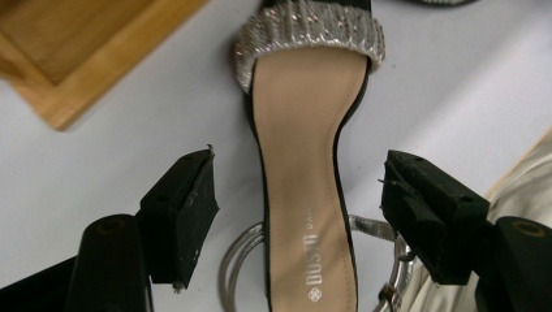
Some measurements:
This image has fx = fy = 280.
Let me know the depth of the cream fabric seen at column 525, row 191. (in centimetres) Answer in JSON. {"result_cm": 22.4}
